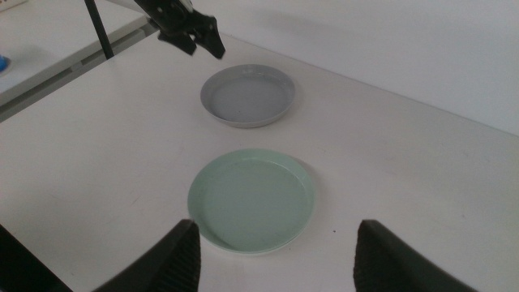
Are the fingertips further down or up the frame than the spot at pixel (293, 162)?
In the frame, the fingertips appear further down.

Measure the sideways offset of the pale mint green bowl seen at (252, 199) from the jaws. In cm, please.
My estimate is 1.6cm left.

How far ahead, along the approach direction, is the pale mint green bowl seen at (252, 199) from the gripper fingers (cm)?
38.4cm along the approach axis.

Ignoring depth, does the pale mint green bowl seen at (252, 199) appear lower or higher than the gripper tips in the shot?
The pale mint green bowl seen at (252, 199) is higher in the shot.

